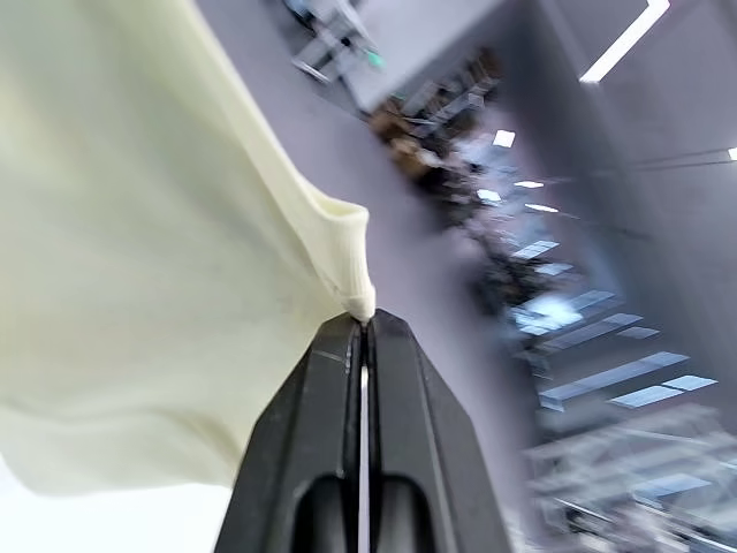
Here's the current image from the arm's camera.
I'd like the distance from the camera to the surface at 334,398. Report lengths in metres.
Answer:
0.064
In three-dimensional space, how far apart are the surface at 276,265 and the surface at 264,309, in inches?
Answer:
0.6
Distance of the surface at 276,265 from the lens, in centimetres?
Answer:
9.9
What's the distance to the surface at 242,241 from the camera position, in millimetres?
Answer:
101
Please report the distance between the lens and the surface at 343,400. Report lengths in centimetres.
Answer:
6.4
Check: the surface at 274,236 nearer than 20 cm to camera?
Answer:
yes
